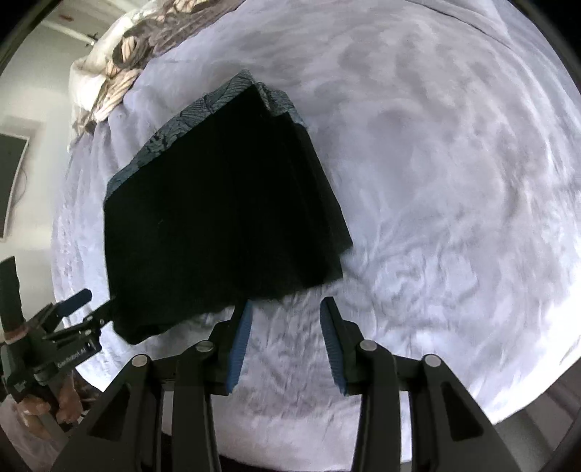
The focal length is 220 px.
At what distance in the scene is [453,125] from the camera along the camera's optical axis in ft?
0.46

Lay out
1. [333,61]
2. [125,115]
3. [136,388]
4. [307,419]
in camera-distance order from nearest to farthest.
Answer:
[136,388] < [307,419] < [333,61] < [125,115]

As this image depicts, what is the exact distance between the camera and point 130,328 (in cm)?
20.4

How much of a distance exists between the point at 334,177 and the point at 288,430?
0.743 feet

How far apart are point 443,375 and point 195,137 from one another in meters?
0.23

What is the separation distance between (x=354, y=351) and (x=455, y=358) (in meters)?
0.12

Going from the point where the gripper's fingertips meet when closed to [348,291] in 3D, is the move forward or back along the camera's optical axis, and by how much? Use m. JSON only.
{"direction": "forward", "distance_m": 0.035}

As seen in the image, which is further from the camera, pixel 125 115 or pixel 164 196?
pixel 125 115

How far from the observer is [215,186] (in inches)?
6.71

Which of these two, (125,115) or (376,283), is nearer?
(376,283)

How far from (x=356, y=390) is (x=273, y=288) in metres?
0.11

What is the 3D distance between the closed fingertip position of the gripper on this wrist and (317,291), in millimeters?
51

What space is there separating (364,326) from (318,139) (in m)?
0.16

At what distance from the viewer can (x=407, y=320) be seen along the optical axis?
5.64 inches

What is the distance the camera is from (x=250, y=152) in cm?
16.1

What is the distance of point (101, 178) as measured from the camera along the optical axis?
0.34 meters

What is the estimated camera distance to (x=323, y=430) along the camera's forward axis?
14.0 cm

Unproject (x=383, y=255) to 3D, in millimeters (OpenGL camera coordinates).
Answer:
(73, -6, -159)

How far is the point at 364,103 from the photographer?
0.566 feet

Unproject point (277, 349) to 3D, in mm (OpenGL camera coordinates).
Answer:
(-7, -86, -176)

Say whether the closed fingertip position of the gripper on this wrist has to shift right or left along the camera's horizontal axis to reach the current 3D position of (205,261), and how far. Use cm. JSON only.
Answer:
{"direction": "left", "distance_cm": 6.8}

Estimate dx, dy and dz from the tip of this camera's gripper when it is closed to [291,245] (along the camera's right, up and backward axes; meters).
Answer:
(0.002, 0.038, -0.028)

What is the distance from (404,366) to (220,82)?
346mm

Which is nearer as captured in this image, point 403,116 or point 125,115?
point 403,116

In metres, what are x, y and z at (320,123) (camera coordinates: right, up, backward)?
(0.032, 0.117, -0.187)

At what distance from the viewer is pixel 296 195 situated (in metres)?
0.15

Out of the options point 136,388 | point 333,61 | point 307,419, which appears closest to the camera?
point 136,388
